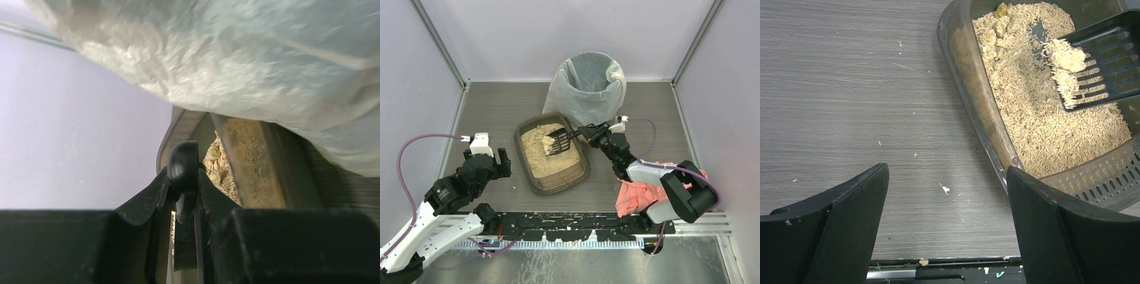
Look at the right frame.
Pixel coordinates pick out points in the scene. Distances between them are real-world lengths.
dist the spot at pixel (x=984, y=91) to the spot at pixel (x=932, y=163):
5.3 inches
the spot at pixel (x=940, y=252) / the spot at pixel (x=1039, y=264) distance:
10.5 inches
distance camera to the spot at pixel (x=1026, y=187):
4.3 inches
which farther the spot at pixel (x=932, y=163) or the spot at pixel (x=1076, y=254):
the spot at pixel (x=932, y=163)
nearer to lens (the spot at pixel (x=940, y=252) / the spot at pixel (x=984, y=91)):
the spot at pixel (x=984, y=91)
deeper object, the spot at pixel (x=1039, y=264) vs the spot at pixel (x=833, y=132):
the spot at pixel (x=833, y=132)
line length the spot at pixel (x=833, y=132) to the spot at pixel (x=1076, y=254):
13.9 inches
